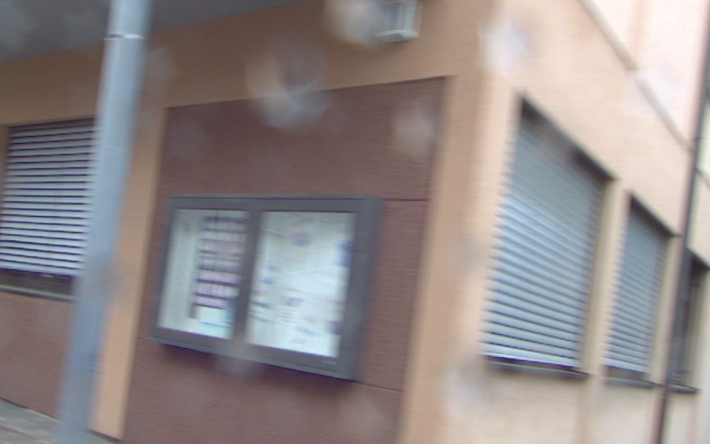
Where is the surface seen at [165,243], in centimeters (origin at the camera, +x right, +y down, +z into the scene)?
(-158, 17, 596)

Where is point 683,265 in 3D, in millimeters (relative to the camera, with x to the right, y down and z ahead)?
(3909, 538, 9256)

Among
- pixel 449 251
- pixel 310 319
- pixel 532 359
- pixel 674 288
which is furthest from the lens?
pixel 674 288

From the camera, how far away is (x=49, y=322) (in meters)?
6.95

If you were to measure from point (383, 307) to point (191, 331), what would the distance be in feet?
6.16

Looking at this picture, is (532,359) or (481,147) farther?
(532,359)

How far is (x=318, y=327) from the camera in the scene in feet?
17.1

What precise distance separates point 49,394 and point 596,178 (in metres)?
5.53

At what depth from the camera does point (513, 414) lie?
5.38 m

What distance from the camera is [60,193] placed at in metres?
7.47

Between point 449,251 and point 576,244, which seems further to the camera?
point 576,244

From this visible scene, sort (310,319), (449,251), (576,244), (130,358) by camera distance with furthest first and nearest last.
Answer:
(576,244)
(130,358)
(310,319)
(449,251)

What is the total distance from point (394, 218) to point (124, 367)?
9.37ft

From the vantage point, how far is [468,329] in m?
4.61

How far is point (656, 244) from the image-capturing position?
9046 mm

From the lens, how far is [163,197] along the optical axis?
630 centimetres

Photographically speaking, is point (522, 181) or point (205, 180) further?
point (205, 180)

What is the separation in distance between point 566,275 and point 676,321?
3.53 meters

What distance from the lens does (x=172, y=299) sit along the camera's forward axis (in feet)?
19.8

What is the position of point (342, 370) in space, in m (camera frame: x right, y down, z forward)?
(-0.09, 0.95, 4.79)

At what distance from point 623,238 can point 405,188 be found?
10.1 ft

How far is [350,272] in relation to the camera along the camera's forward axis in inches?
192

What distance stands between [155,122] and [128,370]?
214 centimetres
